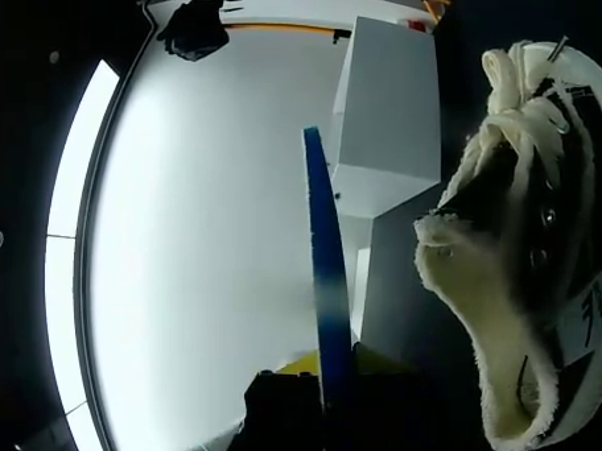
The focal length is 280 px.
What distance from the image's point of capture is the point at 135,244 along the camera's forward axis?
1617 millimetres

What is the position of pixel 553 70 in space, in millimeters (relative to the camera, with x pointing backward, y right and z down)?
(-83, 125, -88)

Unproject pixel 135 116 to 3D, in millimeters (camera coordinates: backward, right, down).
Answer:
(-1685, -1247, -809)

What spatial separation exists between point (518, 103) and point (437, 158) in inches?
10.27

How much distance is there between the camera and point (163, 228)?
63.38 inches

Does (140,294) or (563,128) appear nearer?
(563,128)

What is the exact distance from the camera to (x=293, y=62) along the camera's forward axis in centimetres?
160.0

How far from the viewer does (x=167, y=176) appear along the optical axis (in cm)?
162.7

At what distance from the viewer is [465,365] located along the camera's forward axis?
21.5 centimetres

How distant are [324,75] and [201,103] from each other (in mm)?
805

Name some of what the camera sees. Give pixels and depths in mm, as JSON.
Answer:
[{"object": "shoe", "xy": [541, 289], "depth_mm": 68}]

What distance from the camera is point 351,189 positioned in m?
0.444

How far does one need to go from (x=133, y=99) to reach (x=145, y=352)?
1.818m

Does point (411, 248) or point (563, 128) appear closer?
point (563, 128)

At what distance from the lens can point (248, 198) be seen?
1.586 metres

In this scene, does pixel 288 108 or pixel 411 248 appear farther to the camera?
pixel 288 108

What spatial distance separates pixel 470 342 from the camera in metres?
0.216

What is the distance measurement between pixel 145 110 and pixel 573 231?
2.207 m
